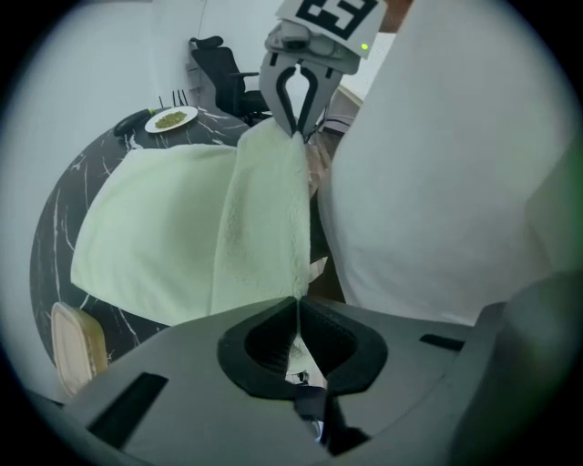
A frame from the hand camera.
What depth would a depth sensor at the camera report for pixel <193, 219>?
(A) 0.068 metres
(B) 0.109 metres
(C) 0.174 metres
(D) 0.042 metres
Answer: C
What depth would a depth sensor at the camera report for pixel <172, 224>?
(A) 0.092 metres
(B) 0.289 metres
(C) 0.052 metres
(D) 0.163 metres
Answer: D
What depth would a depth sensor at the camera report for pixel <337, 339>?
(A) 0.129 metres
(B) 0.061 metres
(C) 0.029 metres
(D) 0.014 metres
Answer: B
What depth would a depth sensor at the camera report for pixel <333, 304>?
(A) 0.227 metres
(B) 0.141 metres
(C) 0.087 metres
(D) 0.367 metres
Answer: C
What depth would a depth sensor at the camera report for pixel <167, 230>?
(A) 0.325 metres
(B) 0.157 metres
Answer: B
